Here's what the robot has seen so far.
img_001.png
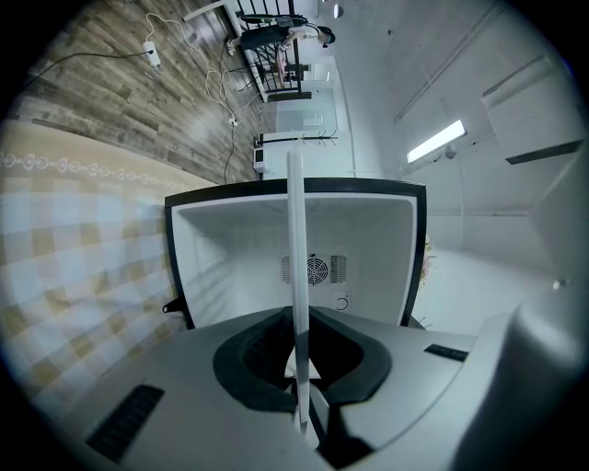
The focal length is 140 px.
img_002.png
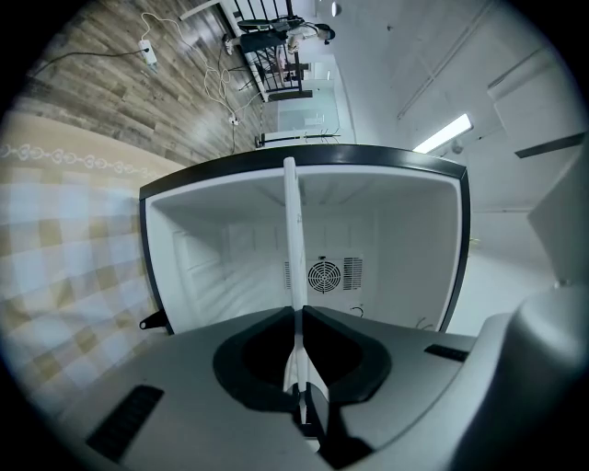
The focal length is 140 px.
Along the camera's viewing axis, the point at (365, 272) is 0.8 ft out.
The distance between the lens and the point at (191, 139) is 3.3 ft.
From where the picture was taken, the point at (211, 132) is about 4.2 ft away.
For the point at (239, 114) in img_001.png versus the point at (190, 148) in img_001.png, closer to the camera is the point at (190, 148) in img_001.png.
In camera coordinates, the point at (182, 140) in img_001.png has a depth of 3.0 ft.
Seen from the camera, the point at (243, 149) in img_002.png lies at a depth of 6.9 ft.
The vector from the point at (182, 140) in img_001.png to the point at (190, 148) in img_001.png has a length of 0.4 ft.
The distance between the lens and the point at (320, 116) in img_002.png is 8.9 ft.
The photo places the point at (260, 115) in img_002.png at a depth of 8.9 ft.
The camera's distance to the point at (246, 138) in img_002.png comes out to 7.1 ft.
